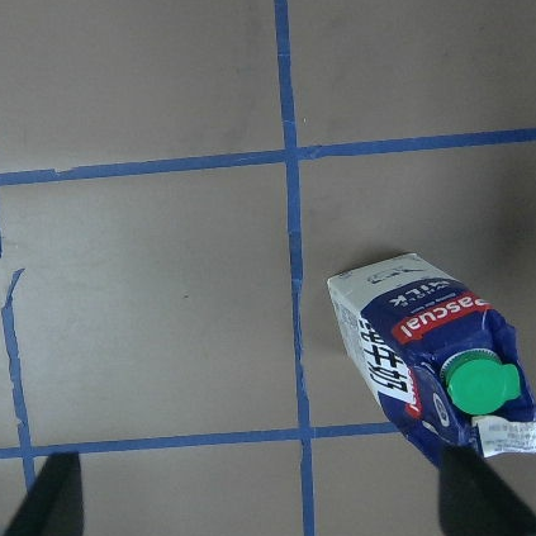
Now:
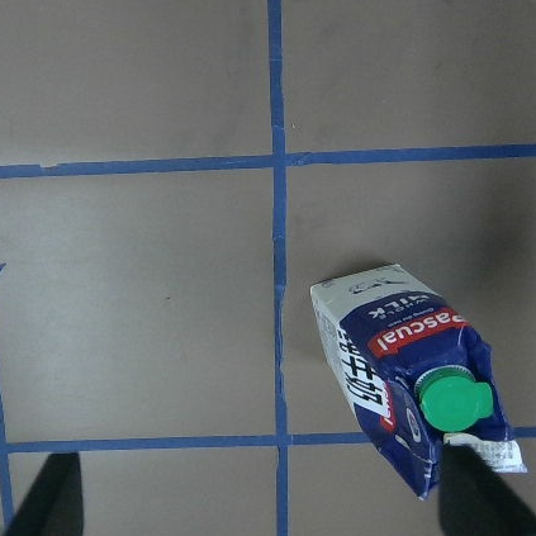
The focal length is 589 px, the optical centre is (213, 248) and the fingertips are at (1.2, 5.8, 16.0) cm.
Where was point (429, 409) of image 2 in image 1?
[457, 393]
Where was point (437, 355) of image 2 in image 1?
[462, 339]
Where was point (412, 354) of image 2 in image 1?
[437, 339]
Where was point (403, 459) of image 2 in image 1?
[432, 444]
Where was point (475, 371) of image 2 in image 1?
[501, 354]
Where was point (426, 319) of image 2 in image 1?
[449, 305]
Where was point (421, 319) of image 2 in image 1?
[443, 305]
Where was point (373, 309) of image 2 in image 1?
[394, 297]
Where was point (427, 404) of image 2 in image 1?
[454, 389]
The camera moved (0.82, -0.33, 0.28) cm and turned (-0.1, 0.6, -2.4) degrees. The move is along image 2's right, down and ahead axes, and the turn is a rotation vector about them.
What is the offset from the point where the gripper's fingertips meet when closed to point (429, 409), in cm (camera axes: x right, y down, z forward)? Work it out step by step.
Same point in image 1: (457, 393)
Lens distortion: small
Corrected for the turn = (457, 393) rotated by (0.1, -0.6, 2.4) degrees = (443, 401)
Parallax in x = 443 - 429 = 14 px
Pixels from centre = 443 - 213 = 230 px
Depth = (focal length * move right - pixels from centre * move ahead) / parallax = (589 * 0.82 - 230 * 0.28) / 14 = (482.98 - 64.4) / 14 = 418.58 / 14 = 29.9 cm
Right of the camera = (x - centre x) * depth / focal length = (429 - 213) * 29.9 / 589 = 11.0 cm
Down from the camera = (y - centre y) * depth / focal length = (409 - 248) * 29.9 / 589 = 8.2 cm
From the fingertips = (right, down, depth) - fingertips = (11.0, 8.2, 29.9) - (1.2, 5.8, 16.0) = (9.8, 2.4, 13.9) cm
Would the fingertips close on that exact spot? no
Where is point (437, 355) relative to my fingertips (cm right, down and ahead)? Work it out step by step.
Same point in image 1: (462, 339)
Lens distortion: small
Corrected for the turn = (462, 339) rotated by (0.1, -0.6, 2.4) degrees = (451, 348)
Parallax in x = 451 - 437 = 14 px
Pixels from centre = 451 - 213 = 238 px
Depth = (focal length * move right - pixels from centre * move ahead) / parallax = (589 * 0.82 - 238 * 0.28) / 14 = (482.98 - 66.64) / 14 = 416.34 / 14 = 29.7 cm
Right of the camera = (x - centre x) * depth / focal length = (437 - 213) * 29.7 / 589 = 11.3 cm
Down from the camera = (y - centre y) * depth / focal length = (355 - 248) * 29.7 / 589 = 5.4 cm
From the fingertips = (right, down, depth) - fingertips = (11.3, 5.4, 29.7) - (1.2, 5.8, 16.0) = (10.1, -0.4, 13.7) cm
Would the fingertips close on that exact spot? no
